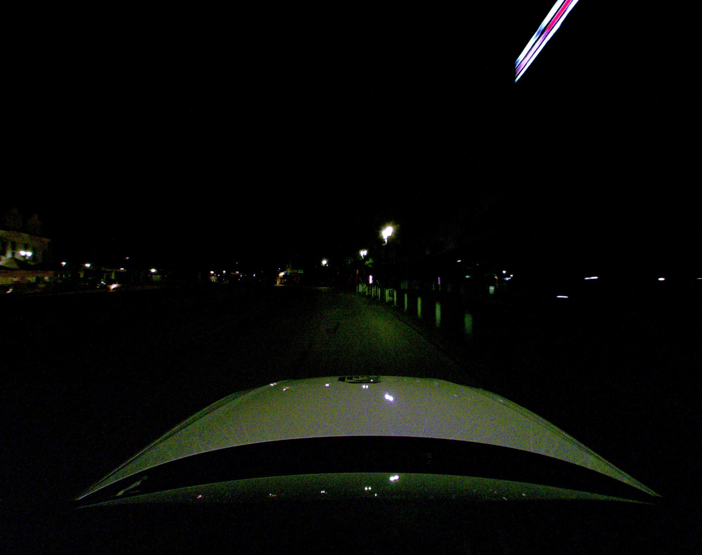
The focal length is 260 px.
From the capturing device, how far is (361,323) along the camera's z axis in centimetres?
927

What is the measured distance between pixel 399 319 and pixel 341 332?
3.04 meters

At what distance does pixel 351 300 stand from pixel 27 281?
106ft

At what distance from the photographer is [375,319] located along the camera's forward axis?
9.99 m

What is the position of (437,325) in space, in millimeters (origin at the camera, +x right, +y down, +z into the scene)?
(2360, 1399, 7586)

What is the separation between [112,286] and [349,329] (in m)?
62.1

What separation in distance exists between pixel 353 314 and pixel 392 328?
371 cm

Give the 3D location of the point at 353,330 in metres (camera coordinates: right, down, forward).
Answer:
(-0.08, 1.61, 7.84)

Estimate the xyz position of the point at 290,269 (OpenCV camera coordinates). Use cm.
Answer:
(-1771, -168, 7095)

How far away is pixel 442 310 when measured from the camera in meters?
11.4

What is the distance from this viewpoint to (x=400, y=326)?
28.1 feet

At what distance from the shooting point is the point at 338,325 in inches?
347

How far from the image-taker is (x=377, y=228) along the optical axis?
3334 cm

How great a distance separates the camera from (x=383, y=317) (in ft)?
34.3

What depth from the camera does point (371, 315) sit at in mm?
10853

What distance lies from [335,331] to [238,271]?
65177 millimetres

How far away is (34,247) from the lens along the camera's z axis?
3651cm
